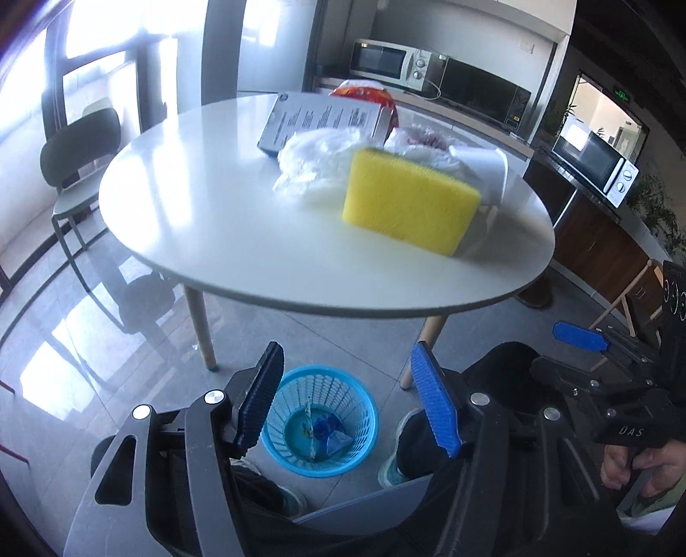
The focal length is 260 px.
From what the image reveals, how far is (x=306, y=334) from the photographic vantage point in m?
0.937

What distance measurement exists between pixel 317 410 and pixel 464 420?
2.560ft

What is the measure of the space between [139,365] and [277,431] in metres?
0.590

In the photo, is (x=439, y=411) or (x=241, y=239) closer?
(x=439, y=411)

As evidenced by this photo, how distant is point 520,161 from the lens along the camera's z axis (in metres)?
0.903

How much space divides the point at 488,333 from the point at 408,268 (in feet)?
3.623

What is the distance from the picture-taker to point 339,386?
63.0 cm

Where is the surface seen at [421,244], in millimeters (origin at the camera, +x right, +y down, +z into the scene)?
(55, -29, 191)

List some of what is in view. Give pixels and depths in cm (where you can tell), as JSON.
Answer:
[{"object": "blue mesh waste basket", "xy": [319, 421]}, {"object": "dark chair", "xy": [77, 163]}, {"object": "round white table", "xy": [214, 205], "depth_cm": 18.9}, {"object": "grey box", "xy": [322, 120], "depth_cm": 23.2}, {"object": "white paper cup", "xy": [489, 167], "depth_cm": 21.4}, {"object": "yellow sponge", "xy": [407, 201], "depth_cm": 17.1}]

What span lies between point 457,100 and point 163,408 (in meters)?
1.792

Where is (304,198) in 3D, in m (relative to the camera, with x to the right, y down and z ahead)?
(-0.036, -0.072, 0.212)

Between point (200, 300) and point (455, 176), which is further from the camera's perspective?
point (200, 300)

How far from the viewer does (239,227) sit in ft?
0.576

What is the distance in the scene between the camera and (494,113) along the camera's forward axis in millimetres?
936

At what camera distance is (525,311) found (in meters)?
1.205

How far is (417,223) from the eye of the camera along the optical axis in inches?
7.11

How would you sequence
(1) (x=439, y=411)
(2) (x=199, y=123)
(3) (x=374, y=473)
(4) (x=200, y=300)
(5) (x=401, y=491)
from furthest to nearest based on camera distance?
1. (3) (x=374, y=473)
2. (4) (x=200, y=300)
3. (2) (x=199, y=123)
4. (5) (x=401, y=491)
5. (1) (x=439, y=411)

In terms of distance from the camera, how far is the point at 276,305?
5.66 inches
